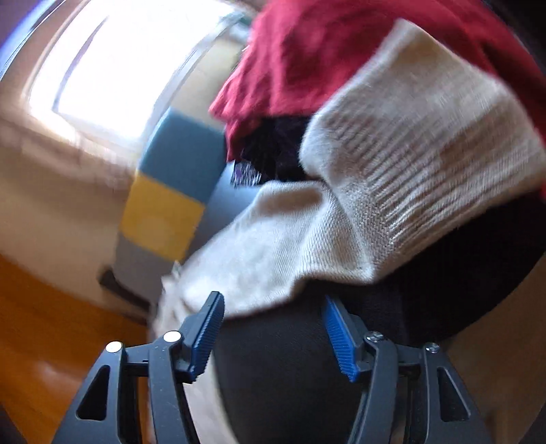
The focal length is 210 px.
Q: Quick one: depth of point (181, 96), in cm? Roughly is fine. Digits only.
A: 101
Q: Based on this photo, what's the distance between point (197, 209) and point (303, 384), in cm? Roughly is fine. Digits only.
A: 104
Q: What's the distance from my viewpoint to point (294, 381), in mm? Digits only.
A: 140
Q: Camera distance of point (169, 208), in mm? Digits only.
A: 1017
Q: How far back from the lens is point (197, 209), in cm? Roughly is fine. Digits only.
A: 105
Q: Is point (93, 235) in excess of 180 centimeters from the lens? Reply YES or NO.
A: NO
